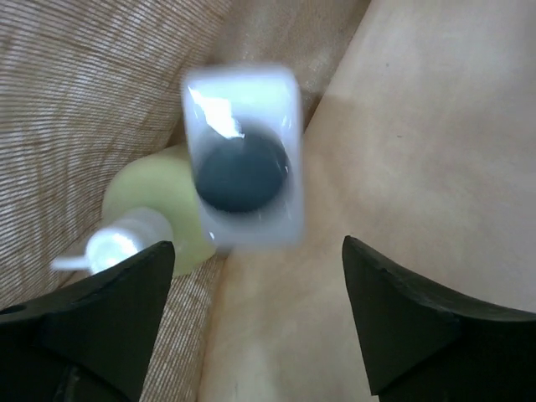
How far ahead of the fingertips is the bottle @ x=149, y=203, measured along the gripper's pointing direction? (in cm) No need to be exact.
3 cm

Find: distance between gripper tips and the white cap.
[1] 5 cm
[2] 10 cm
1

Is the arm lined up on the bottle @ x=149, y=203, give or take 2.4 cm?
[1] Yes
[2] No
2

